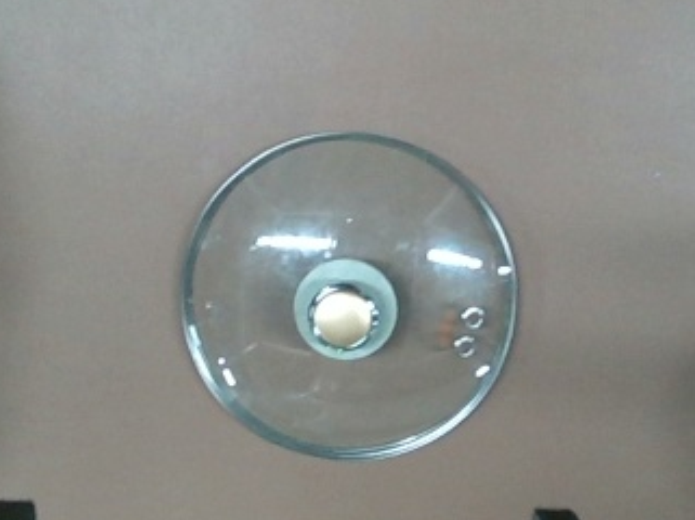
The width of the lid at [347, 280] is 23.9 cm.
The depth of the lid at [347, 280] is 55.9 cm.
